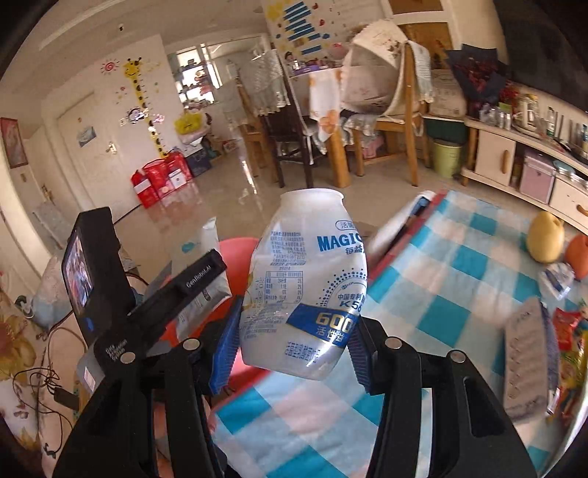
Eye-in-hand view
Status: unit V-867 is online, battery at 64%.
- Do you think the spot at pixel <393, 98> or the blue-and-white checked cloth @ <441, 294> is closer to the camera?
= blue-and-white checked cloth @ <441, 294>
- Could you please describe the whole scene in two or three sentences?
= A black gripper is in the foreground of a lived-in room, with a white printed plastic container between its jaws. A checked cloth is spread out on the right with a few items on it. Chairs draped with fabric, a low cabinet and a decorated wall can be seen in the background.
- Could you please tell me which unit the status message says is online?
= Unit V-867
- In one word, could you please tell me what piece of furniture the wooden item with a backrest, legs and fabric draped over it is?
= Chair
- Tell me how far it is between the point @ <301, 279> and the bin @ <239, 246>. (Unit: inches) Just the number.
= 11
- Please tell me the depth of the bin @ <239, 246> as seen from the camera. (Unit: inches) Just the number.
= 14
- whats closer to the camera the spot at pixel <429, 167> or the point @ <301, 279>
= point @ <301, 279>
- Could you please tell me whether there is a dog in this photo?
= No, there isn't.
